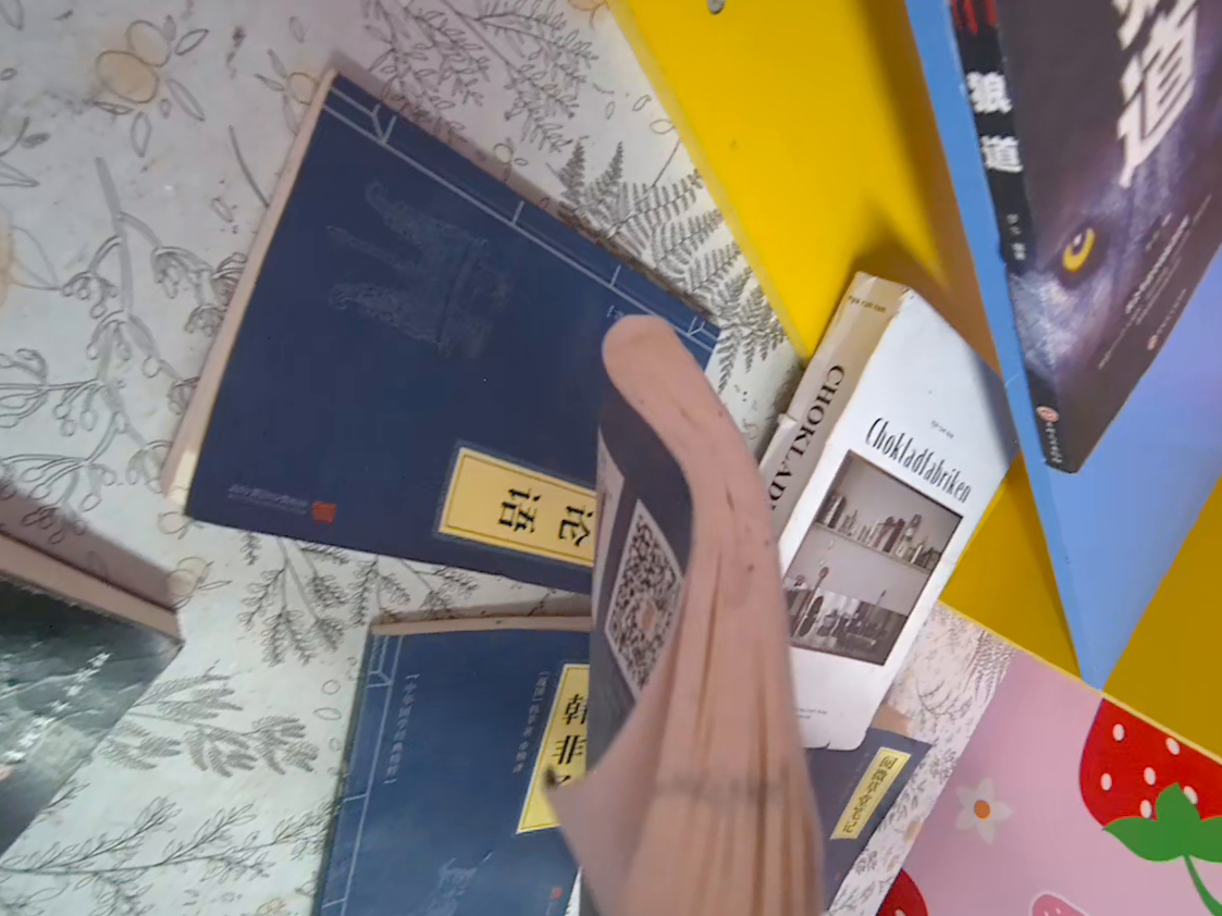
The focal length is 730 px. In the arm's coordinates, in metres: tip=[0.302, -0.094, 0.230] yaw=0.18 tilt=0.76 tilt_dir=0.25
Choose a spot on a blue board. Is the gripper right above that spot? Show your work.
Blue board: pixel (1120, 489)
Going straight down, the gripper lands at: (267, 442)
Error right in the picture ~ 0.357 m
Error up in the picture ~ -0.083 m
Picture right, in the arm's axes = (cos(yaw), sin(yaw)) = (cos(0.18), sin(0.18)) = (0.984, 0.179)
Picture up, in the arm's axes = (-sin(yaw), cos(yaw)) = (-0.179, 0.984)
Move = error right * picture right + error up * picture up = 0.357 * (0.984, 0.179) + (-0.083) * (-0.179, 0.984) = (0.366, -0.018) m
Target = tip + move = (0.302, -0.094) + (0.366, -0.018) = (0.668, -0.112) m
Length of the move = sqrt(0.366**2 + (-0.018)**2) = 0.366 m
Lined up (within 0.02 m)? 0.366 >= 0.02, so no
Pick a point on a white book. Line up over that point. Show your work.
White book: pixel (888, 456)
Going straight down, the gripper lands at: (267, 442)
Error right in the picture ~ 0.285 m
Error up in the picture ~ -0.076 m
Picture right, in the arm's axes = (cos(yaw), sin(yaw)) = (cos(0.18), sin(0.18)) = (0.984, 0.179)
Picture up, in the arm's axes = (-sin(yaw), cos(yaw)) = (-0.179, 0.984)
Move = error right * picture right + error up * picture up = 0.285 * (0.984, 0.179) + (-0.076) * (-0.179, 0.984) = (0.294, -0.024) m
Target = tip + move = (0.302, -0.094) + (0.294, -0.024) = (0.596, -0.118) m
Length of the move = sqrt(0.294**2 + (-0.024)**2) = 0.295 m
Lined up already (within 0.02 m)? 0.295 >= 0.02, so no
